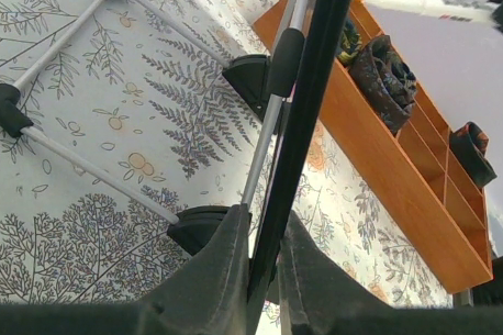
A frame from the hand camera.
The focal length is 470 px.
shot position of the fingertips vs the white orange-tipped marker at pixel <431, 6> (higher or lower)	Lower
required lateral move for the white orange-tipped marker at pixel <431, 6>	Right
